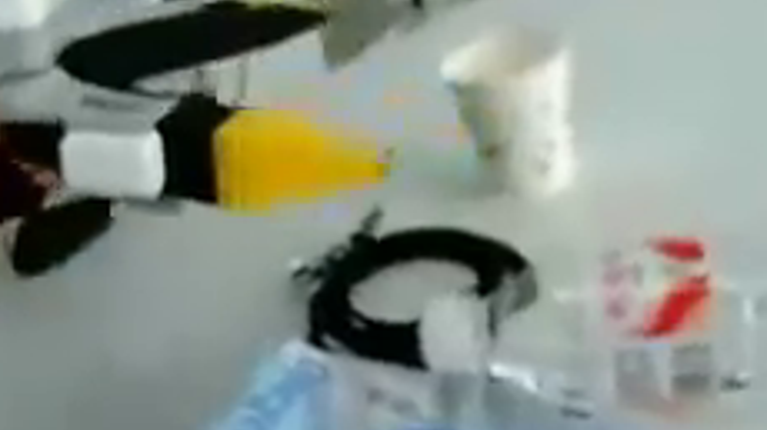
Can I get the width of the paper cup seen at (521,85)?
5.8 cm
